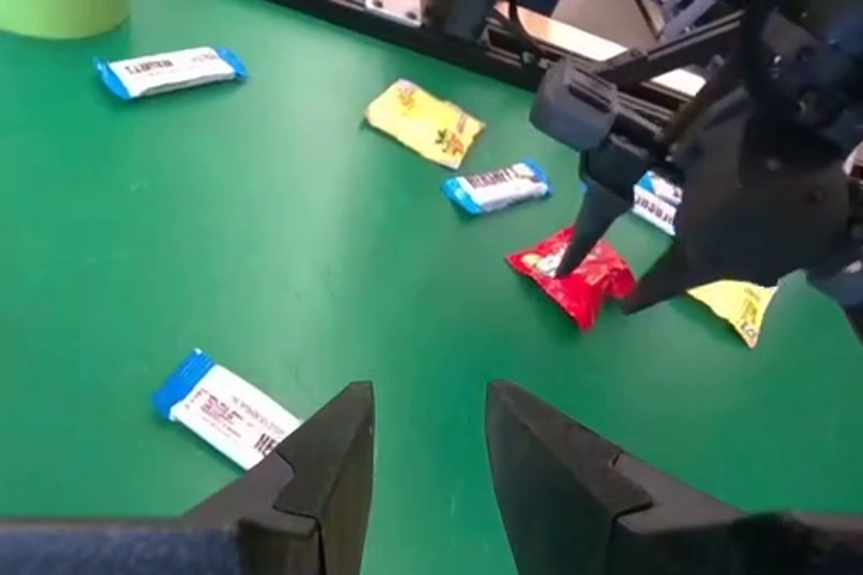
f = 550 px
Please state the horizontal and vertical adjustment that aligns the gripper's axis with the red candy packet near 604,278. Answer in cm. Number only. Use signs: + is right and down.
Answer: 13.0, 4.6
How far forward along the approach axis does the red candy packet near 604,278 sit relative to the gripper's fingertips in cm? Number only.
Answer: 24.6
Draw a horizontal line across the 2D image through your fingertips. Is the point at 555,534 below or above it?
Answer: below
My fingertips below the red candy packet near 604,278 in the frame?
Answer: yes
